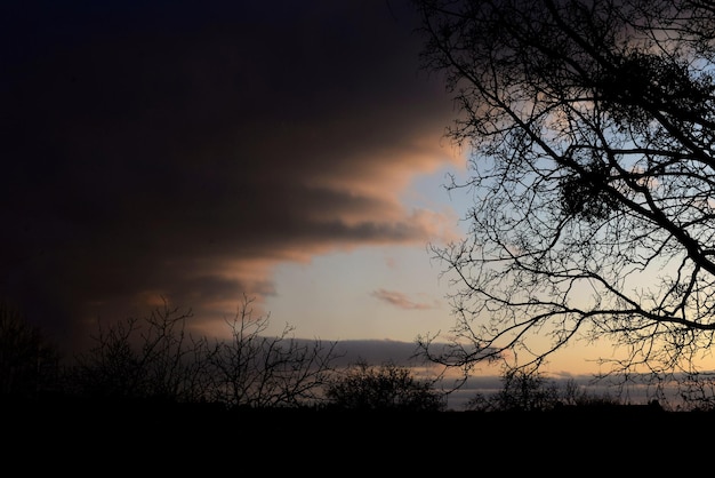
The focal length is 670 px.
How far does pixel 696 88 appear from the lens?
28.4ft

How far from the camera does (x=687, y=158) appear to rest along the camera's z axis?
356 inches

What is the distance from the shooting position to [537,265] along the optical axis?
396 inches

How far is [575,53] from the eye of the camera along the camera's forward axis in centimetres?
928

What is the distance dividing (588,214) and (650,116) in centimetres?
156

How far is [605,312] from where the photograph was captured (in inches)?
386

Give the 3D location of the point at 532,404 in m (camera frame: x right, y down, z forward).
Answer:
(2.40, 2.26, 9.11)

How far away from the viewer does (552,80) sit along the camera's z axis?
9375mm

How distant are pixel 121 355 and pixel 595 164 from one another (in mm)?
7561

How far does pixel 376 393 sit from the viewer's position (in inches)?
999

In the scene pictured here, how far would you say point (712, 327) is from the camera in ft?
30.0

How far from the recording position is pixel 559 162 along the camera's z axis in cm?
956

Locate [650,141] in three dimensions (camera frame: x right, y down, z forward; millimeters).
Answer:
(4099, -1366, 9328)

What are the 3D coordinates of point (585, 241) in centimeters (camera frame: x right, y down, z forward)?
(333, 4, 975)

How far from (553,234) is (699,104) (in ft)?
8.47

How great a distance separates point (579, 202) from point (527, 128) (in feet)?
4.32
